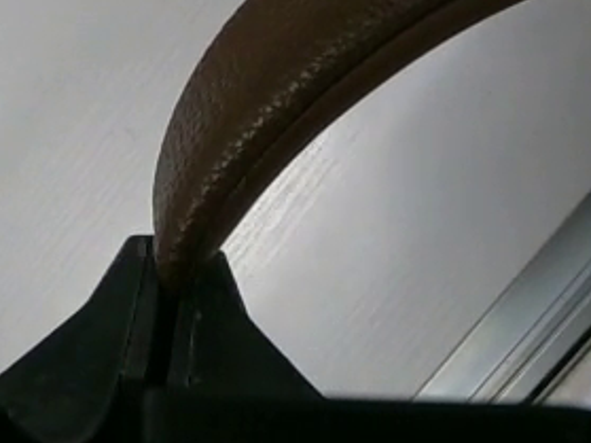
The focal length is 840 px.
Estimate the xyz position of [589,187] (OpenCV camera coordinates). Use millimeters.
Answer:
(128, -15, 379)

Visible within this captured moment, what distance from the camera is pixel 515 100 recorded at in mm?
379

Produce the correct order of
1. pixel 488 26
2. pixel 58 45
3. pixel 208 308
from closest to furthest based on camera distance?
pixel 208 308
pixel 488 26
pixel 58 45

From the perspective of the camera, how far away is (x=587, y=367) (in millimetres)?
383

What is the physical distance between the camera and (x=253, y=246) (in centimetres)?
40.3

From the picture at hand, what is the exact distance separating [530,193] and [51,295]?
238 mm

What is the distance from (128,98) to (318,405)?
38.3 centimetres

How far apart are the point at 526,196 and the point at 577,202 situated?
22 millimetres

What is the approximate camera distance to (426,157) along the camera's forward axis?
1.270ft

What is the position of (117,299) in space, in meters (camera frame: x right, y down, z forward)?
(-0.024, 0.011, 0.112)

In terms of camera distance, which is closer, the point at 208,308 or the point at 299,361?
the point at 208,308

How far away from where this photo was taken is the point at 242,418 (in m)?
0.04

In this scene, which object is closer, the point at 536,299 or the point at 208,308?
the point at 208,308

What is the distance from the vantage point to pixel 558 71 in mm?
375

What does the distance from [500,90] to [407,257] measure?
0.09m

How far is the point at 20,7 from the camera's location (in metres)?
0.41

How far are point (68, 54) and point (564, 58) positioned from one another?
233mm

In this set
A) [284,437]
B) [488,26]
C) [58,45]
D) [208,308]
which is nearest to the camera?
[284,437]

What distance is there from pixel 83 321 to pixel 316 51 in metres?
0.05

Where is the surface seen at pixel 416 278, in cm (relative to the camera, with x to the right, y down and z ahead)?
(5.5, 2.6, 39.5)

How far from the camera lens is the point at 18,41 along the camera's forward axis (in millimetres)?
407

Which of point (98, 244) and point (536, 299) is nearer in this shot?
point (536, 299)

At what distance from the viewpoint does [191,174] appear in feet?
0.38
